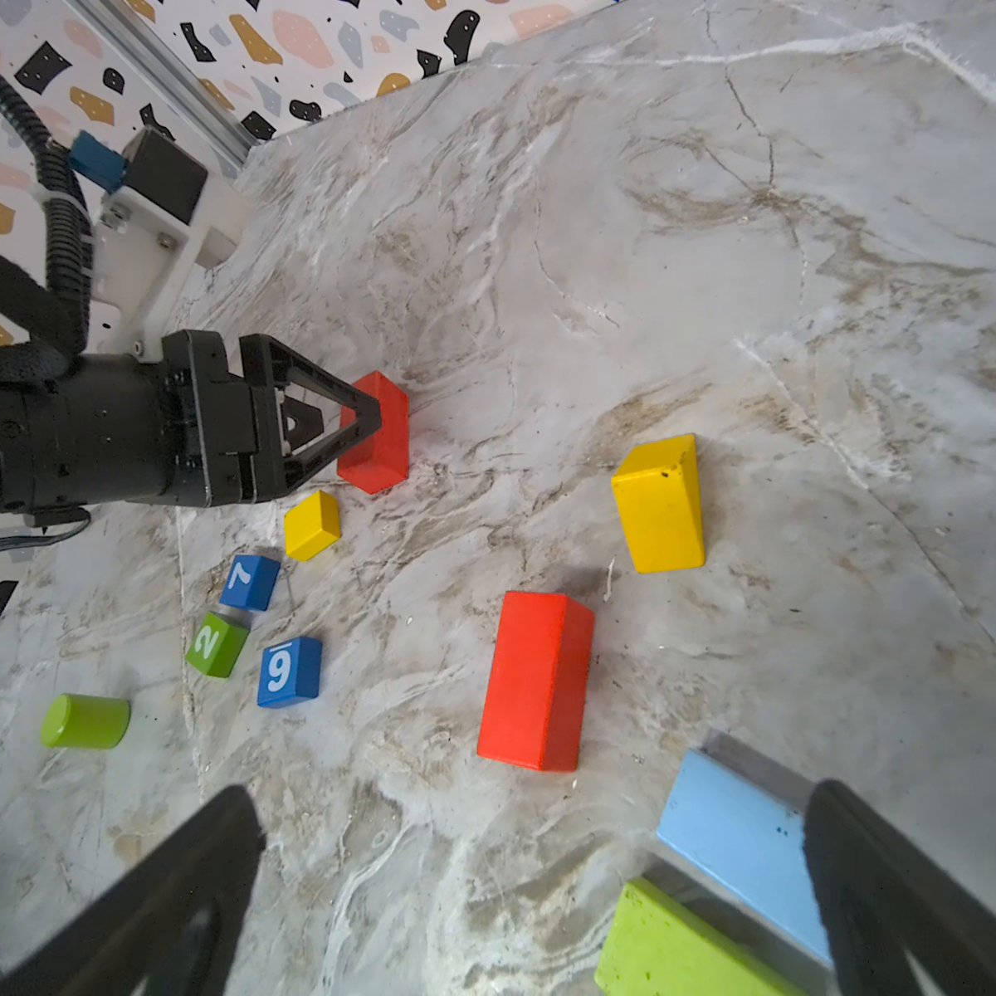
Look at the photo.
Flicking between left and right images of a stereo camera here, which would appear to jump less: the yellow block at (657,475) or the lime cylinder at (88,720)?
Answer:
the lime cylinder
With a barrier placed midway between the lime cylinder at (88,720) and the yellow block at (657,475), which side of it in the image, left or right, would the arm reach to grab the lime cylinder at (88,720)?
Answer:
left
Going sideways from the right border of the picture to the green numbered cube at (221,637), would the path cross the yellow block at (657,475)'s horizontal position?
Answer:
yes
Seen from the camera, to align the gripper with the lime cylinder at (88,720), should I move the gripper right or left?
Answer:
left
